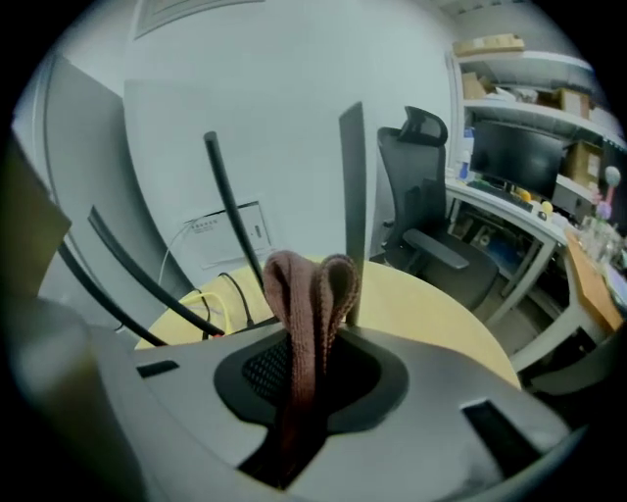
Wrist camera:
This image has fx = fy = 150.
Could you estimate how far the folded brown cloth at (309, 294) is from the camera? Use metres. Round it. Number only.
0.08
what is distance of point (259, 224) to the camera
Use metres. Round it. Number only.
0.49
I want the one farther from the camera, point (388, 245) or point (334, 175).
point (388, 245)
